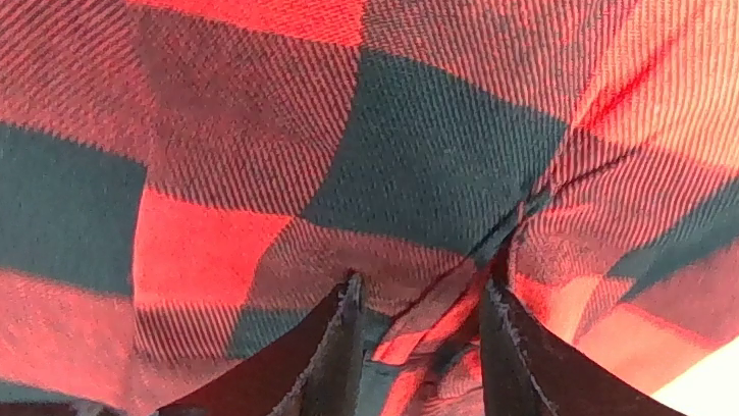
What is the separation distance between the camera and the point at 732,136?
0.415ft

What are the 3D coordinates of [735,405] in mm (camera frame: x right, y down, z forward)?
(111, 60, 191)

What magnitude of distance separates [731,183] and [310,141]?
8.9 cm

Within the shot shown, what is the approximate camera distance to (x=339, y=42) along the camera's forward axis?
11.6 centimetres

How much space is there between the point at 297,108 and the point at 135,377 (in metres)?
0.096

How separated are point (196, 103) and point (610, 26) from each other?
77mm

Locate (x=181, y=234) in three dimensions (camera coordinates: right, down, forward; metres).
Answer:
(-0.040, 0.006, 0.147)

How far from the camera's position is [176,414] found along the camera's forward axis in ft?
0.243

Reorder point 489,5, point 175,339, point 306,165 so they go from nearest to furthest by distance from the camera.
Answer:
point 489,5 < point 306,165 < point 175,339

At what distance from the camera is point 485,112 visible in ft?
0.400

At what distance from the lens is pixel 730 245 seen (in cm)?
15.0

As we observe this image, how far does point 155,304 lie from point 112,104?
0.178 feet

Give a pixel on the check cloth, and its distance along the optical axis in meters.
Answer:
[438,141], 0.127 meters

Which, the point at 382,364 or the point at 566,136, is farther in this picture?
the point at 382,364

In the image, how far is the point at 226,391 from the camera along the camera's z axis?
3.28 inches

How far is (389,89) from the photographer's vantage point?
121 millimetres

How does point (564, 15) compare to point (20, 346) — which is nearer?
point (564, 15)

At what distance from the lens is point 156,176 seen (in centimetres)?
13.8
